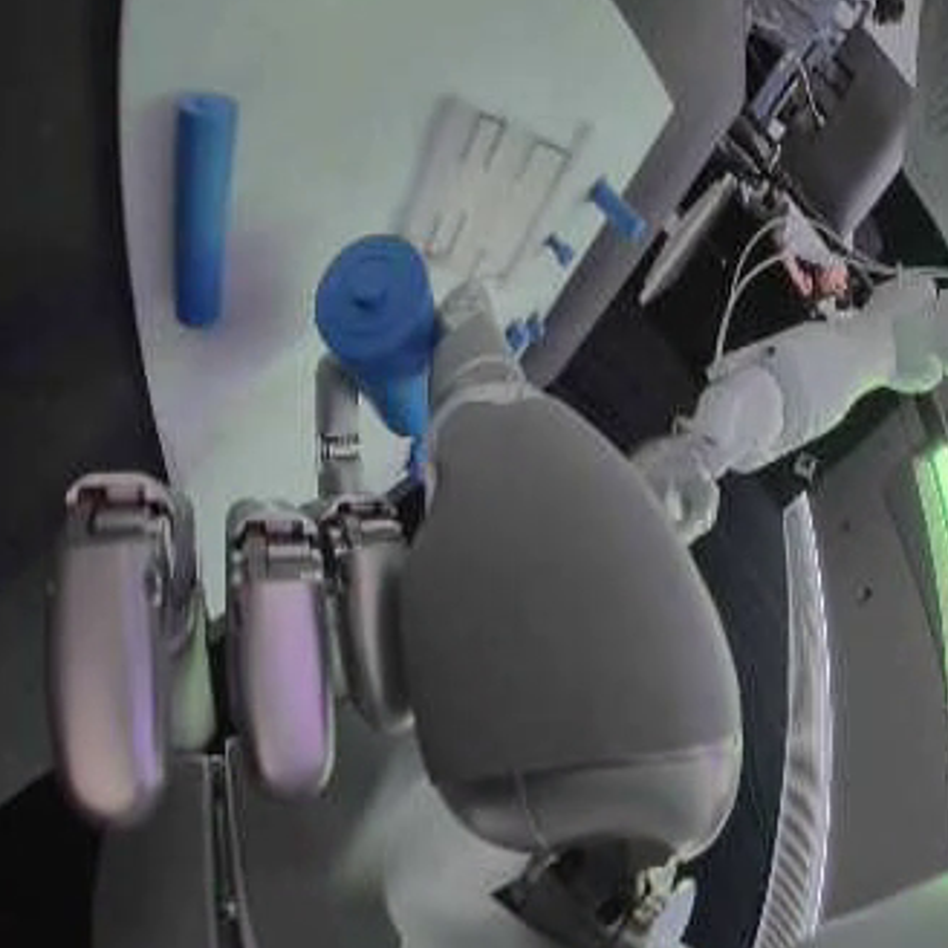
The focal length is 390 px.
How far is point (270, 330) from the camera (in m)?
0.140
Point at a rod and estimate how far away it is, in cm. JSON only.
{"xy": [200, 203], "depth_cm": 7.2}
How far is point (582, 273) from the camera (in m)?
0.395
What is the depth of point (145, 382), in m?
0.115
